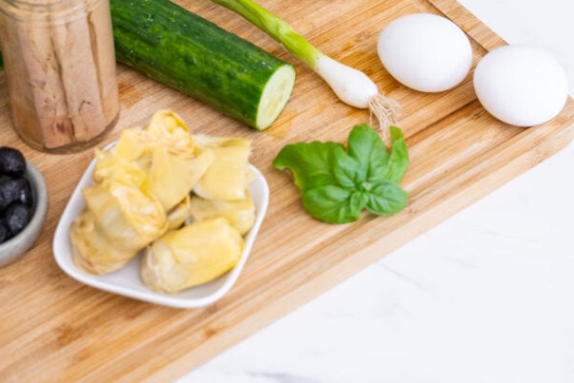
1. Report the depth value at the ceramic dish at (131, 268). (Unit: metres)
0.928 meters
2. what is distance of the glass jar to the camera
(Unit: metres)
0.939 meters
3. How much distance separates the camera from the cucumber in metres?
1.009 meters
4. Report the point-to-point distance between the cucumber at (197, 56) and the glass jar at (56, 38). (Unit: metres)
0.104 meters
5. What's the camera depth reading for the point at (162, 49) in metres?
1.019 meters
